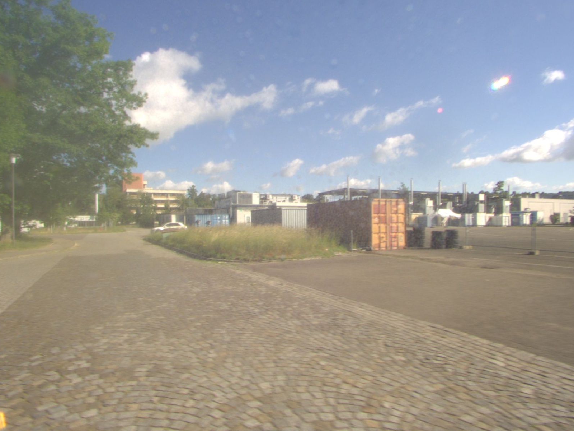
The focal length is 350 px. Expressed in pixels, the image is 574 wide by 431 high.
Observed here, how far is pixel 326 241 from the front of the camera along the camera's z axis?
1722cm

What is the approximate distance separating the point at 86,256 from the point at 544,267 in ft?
59.8

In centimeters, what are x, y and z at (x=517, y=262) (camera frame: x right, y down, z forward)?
(839, 164, 1323)

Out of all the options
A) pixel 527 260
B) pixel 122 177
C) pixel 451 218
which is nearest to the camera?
pixel 527 260

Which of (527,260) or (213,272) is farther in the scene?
(527,260)

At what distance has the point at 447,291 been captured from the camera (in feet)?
26.0

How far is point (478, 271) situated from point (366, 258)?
476 centimetres

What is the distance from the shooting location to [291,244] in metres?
15.7

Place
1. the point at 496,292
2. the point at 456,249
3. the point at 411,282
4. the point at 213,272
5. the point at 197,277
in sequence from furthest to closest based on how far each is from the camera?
the point at 456,249 > the point at 213,272 > the point at 197,277 > the point at 411,282 > the point at 496,292

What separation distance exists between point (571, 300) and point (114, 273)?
36.6ft

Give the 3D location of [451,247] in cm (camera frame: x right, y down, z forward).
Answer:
(852, 162, 1873)

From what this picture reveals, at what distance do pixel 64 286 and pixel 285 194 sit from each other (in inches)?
2029

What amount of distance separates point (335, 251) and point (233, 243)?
4.87 metres

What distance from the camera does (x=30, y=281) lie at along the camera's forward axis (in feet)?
29.2

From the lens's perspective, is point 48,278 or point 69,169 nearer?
point 48,278

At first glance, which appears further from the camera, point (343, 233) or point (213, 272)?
point (343, 233)

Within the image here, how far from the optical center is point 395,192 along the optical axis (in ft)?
224

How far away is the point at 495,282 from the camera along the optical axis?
29.7 ft

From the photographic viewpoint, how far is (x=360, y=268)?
11.6 meters

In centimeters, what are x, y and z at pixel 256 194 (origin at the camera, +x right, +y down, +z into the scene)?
(-443, -287, 5085)

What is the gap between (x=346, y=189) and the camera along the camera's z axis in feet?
206

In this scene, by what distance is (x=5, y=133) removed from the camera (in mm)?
15069

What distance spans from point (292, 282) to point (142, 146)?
18.7 metres
